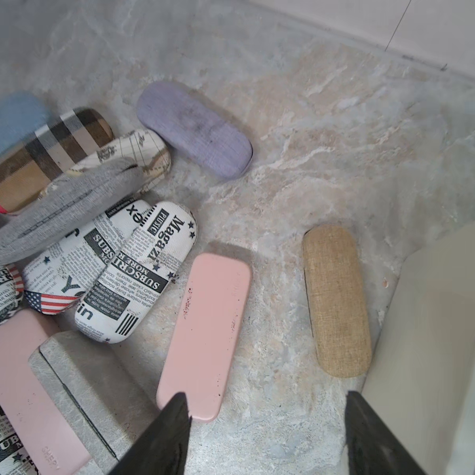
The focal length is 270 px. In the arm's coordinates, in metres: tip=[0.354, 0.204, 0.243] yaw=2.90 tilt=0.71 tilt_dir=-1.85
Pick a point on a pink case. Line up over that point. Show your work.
Pink case: at (207, 327)
Where the gripper would land: (258, 347)
Gap right in the picture ≈ -0.057 m
Gap up in the picture ≈ 0.021 m
Picture right, in the arm's axes = (cos(yaw), sin(yaw)) = (cos(2.90), sin(2.90)) = (-0.971, 0.239)
Picture up, in the arm's axes = (-sin(yaw), cos(yaw)) = (-0.239, -0.971)
Move = gap right × picture right + gap up × picture up = -0.057 × (-0.971, 0.239) + 0.021 × (-0.239, -0.971) = (0.050, -0.034) m
New position = tip + move = (0.354, 0.204) + (0.050, -0.034) = (0.404, 0.170) m
Distance to move = √(0.050² + (-0.034)²) = 0.060 m
Already lined up (within 0.02 m)? 0.060 ≥ 0.02, so no
